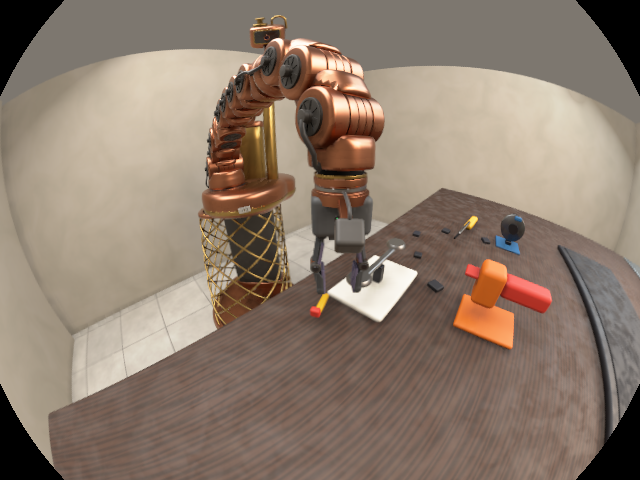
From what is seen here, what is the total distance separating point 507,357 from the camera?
212 mm

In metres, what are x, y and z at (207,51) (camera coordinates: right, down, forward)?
(-0.914, -1.532, 1.050)

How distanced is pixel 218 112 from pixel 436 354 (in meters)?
0.71

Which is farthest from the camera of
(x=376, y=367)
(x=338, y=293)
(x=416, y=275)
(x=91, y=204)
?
(x=91, y=204)

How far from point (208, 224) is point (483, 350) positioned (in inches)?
75.01

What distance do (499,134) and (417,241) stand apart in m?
1.87

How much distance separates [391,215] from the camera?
2.53m

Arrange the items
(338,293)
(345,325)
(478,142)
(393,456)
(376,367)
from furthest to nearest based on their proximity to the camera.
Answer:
(478,142), (338,293), (345,325), (376,367), (393,456)

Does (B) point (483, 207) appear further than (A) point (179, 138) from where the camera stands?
No

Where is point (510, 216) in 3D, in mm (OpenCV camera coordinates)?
(634, -78, 498)

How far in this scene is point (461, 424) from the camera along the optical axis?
148 mm

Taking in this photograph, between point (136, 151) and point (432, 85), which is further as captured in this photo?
point (432, 85)

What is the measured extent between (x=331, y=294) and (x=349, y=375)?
6.53 inches

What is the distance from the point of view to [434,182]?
6.560 ft

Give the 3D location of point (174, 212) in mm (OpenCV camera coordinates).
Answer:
(-1155, -218, 1393)

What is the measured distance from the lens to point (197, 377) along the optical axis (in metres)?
0.23

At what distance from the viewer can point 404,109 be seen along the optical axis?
6.205ft

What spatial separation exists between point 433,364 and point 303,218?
2335 mm

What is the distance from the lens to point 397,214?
2469 millimetres

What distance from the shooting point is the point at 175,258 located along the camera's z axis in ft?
4.90

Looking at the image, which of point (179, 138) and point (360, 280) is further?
point (179, 138)

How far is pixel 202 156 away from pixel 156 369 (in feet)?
5.38

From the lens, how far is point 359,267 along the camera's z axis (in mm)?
285
